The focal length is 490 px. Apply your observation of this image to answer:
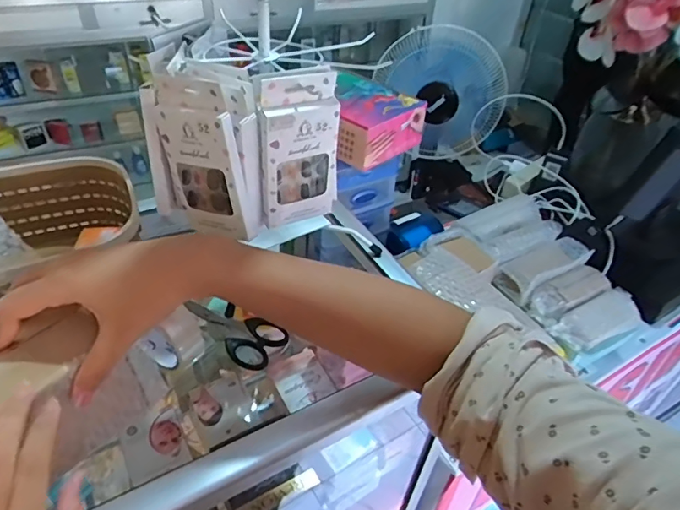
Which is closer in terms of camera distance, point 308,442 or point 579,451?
point 579,451

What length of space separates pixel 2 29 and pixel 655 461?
190.5 centimetres

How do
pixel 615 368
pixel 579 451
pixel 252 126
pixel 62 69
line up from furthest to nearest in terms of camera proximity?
pixel 62 69 → pixel 615 368 → pixel 252 126 → pixel 579 451

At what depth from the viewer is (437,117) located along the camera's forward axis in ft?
5.105

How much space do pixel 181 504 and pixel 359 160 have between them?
470 mm

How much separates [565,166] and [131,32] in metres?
1.351

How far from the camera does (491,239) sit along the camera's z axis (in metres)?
0.794

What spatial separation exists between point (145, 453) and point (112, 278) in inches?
14.22

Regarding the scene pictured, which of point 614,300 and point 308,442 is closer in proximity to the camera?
point 308,442

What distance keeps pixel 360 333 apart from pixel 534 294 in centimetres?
45.9

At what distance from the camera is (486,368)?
348mm

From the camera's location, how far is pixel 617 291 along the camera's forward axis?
0.736m

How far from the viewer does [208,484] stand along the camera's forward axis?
1.277 feet

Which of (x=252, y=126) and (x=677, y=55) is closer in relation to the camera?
(x=252, y=126)

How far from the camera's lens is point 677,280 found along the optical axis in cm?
94.6

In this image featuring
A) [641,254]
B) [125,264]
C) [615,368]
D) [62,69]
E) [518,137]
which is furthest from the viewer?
[518,137]

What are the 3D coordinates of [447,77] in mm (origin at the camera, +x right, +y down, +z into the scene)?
(376, -624, 1702)

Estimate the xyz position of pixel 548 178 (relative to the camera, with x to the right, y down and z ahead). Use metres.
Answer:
(0.453, -0.166, 1.055)

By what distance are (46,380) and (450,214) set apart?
2.692 ft

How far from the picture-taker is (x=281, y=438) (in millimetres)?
414

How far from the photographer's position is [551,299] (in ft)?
2.358

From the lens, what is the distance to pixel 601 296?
2.385 feet

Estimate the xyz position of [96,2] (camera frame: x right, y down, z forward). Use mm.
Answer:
(-739, -768, 1474)
